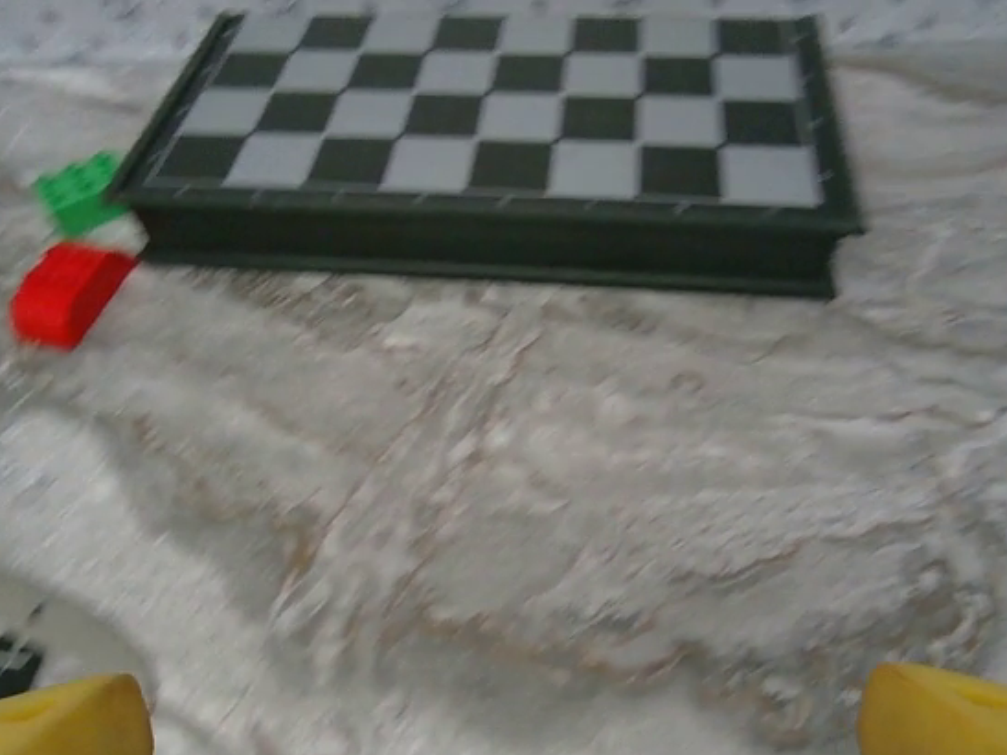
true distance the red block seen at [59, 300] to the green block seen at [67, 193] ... 9 cm
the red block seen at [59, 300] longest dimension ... 5 cm
